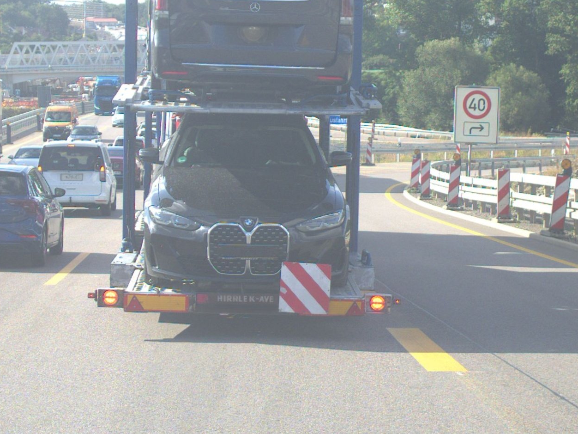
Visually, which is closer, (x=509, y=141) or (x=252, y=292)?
(x=252, y=292)

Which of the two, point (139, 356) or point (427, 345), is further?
point (427, 345)

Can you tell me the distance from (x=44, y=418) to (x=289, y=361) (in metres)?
3.26

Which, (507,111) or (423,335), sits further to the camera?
(507,111)

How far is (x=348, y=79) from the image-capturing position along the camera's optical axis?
45.6ft

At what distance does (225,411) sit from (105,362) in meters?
3.30

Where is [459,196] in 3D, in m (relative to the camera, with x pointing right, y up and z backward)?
(4.46, 0.55, -41.60)

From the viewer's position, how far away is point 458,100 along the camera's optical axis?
44.3 metres

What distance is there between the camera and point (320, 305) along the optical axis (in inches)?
525

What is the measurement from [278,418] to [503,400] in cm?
178

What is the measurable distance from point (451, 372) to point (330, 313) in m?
1.58

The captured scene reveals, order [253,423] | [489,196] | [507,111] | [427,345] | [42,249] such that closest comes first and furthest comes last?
[253,423] < [427,345] < [42,249] < [489,196] < [507,111]

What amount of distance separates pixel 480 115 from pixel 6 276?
25.5 meters

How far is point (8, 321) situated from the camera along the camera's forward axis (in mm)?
15177

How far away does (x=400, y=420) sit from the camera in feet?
31.6

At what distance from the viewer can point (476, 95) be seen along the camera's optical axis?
4433cm

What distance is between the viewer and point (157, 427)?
9.36m

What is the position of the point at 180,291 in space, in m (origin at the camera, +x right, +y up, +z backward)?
(-0.95, -0.65, -13.76)

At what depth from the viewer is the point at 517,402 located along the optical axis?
412 inches

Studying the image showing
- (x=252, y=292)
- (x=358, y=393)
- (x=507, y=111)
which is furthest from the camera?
(x=507, y=111)

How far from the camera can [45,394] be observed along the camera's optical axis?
10501 mm

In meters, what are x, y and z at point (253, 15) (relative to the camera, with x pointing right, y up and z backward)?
(-0.31, 1.75, -13.79)

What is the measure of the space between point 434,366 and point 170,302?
248 centimetres
